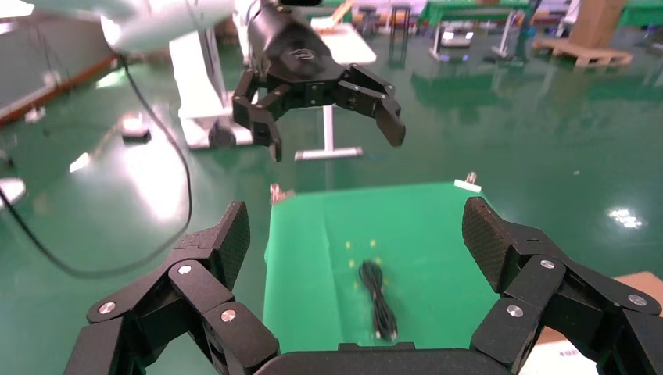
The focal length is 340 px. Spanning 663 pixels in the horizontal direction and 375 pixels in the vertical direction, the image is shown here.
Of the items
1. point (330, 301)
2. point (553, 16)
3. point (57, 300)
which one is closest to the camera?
point (330, 301)

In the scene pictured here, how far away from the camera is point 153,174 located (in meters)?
1.20

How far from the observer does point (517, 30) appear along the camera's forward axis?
2.88 metres

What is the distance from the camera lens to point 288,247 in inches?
24.47

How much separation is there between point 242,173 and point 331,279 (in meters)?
0.76

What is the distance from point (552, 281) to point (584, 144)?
172.6cm

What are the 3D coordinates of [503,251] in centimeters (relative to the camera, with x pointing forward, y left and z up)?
(11.6, -5.8, -2.1)

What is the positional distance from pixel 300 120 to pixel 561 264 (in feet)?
4.99

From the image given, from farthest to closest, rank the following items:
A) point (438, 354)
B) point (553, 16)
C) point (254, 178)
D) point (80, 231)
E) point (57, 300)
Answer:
point (553, 16)
point (254, 178)
point (80, 231)
point (57, 300)
point (438, 354)

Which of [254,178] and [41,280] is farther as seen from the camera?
[254,178]

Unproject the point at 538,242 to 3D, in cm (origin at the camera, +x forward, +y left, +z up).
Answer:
(11.3, -6.8, -1.7)

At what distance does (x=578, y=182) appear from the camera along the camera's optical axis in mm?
1240

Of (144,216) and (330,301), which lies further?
(144,216)

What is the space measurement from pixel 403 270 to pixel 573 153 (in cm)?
122.5

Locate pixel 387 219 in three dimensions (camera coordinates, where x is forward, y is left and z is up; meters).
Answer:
(0.688, -0.108, -0.056)

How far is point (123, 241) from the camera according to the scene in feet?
3.10

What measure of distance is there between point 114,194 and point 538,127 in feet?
5.78

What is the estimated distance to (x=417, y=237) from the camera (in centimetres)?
65.3

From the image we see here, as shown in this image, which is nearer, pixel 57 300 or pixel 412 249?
pixel 412 249

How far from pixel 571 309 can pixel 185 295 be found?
106mm

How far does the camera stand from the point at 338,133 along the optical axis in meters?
1.49

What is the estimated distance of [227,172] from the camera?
4.037ft

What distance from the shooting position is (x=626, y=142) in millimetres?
1484
